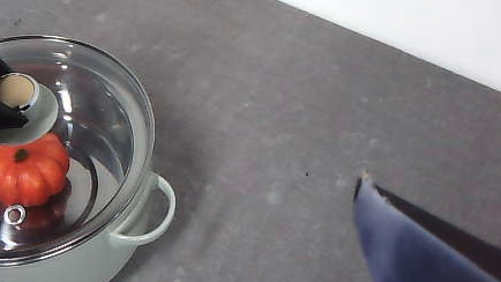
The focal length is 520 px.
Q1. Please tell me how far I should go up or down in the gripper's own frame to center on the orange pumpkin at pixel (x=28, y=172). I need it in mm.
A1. down by 171 millimetres

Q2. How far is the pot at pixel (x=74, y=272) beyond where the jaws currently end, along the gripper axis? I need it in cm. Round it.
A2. 23 centimetres

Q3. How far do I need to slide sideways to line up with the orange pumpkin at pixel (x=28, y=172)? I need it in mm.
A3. left by 133 millimetres

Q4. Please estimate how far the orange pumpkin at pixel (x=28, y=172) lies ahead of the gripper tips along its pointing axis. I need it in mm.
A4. 305 millimetres

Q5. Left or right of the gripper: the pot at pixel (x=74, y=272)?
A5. left

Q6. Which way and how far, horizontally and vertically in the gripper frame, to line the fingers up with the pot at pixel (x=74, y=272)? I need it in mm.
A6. left by 82 millimetres, down by 224 millimetres

